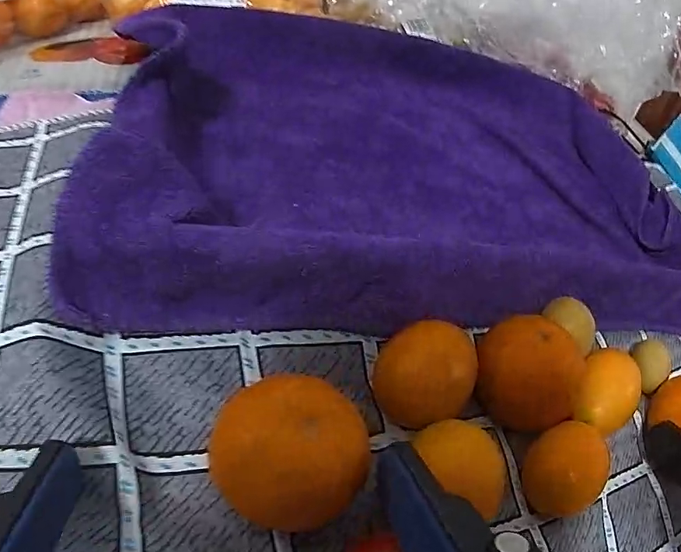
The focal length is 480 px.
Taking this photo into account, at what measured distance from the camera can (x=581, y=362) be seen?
0.16 m

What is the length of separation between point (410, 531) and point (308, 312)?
78 millimetres

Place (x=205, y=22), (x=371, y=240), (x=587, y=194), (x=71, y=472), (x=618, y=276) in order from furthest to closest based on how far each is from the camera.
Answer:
1. (x=587, y=194)
2. (x=205, y=22)
3. (x=618, y=276)
4. (x=371, y=240)
5. (x=71, y=472)

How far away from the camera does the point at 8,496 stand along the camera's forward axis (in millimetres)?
67

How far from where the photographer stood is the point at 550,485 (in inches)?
5.17

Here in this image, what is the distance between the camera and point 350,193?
21.2 cm

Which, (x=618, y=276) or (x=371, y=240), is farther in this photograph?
(x=618, y=276)

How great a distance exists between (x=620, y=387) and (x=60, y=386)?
0.19 metres

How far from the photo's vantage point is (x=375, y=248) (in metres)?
0.14

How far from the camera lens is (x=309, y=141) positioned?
0.759 feet

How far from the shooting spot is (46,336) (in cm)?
12.0

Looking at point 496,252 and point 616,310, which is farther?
point 616,310

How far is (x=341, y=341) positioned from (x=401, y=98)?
0.20 metres

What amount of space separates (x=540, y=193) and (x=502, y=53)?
0.16 m

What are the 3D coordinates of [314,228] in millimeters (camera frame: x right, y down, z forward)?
(-10, -19, 189)

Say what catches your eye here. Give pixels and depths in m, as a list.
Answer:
- large orange (289, 450): 0.103 m
- purple towel (361, 188): 0.217 m

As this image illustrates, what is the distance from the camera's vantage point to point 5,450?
9.7 cm

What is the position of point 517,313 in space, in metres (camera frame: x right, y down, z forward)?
(0.070, 0.013, 0.178)
